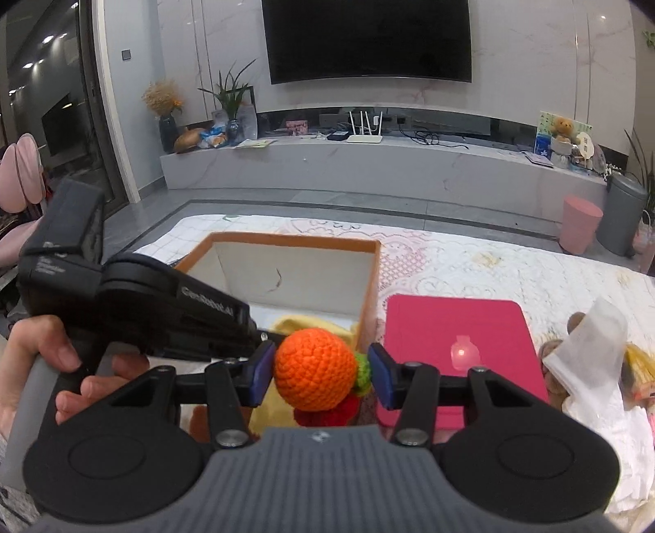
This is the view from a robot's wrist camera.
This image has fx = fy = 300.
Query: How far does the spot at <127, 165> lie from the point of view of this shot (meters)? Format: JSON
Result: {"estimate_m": 1.987}
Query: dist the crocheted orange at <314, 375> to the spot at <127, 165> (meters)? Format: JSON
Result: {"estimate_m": 2.620}
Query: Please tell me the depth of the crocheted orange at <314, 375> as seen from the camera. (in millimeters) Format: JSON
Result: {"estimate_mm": 113}
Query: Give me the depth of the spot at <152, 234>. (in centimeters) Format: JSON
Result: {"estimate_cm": 160.5}
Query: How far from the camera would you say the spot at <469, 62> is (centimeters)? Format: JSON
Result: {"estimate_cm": 116.5}
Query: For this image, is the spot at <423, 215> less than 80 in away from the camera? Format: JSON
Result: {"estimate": true}
